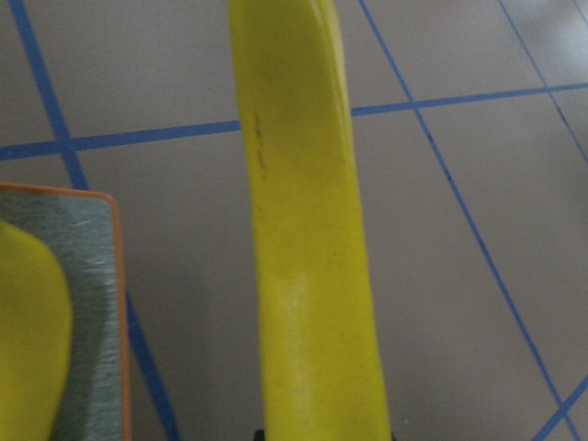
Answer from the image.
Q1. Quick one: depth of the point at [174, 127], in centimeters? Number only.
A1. 35.6

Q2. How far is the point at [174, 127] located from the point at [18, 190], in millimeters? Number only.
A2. 150

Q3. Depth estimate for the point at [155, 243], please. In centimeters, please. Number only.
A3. 31.6

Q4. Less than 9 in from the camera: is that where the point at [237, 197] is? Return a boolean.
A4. False

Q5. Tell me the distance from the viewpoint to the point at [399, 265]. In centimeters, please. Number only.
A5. 43.3

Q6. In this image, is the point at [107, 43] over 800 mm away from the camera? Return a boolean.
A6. False

